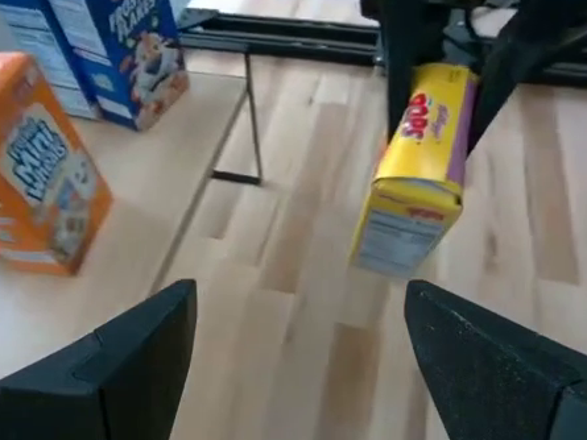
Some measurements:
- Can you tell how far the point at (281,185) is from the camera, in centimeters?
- 50.7cm.
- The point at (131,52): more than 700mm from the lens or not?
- Nope.
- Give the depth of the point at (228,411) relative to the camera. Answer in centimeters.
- 36.2cm.
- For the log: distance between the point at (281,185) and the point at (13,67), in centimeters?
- 32.8cm.
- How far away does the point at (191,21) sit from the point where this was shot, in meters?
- 0.681m.
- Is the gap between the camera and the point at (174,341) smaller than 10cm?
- Yep.
